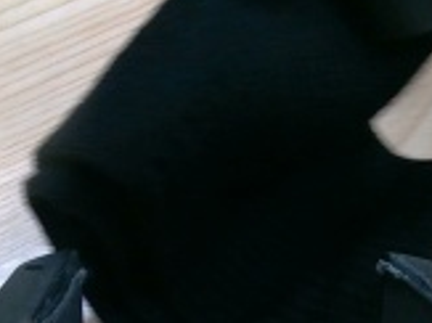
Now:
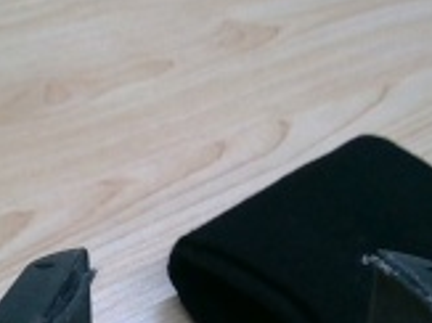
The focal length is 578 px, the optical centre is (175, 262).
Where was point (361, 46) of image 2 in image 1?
out of view
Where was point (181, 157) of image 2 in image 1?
out of view
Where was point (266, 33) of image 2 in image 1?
out of view
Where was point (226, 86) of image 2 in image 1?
out of view
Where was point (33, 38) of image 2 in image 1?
out of view
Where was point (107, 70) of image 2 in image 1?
out of view
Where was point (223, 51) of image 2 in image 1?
out of view
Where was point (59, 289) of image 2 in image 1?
on the gripper
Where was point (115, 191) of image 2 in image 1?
out of view
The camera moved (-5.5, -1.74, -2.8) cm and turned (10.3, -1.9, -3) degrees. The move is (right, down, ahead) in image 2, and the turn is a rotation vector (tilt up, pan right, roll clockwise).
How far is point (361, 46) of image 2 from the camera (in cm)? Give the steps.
Match in image 1: out of view, so can't triangulate
Depth by eye ≈ 29.3 cm
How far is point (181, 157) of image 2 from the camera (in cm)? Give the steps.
Match in image 1: out of view, so can't triangulate
Depth by eye ≈ 22.7 cm
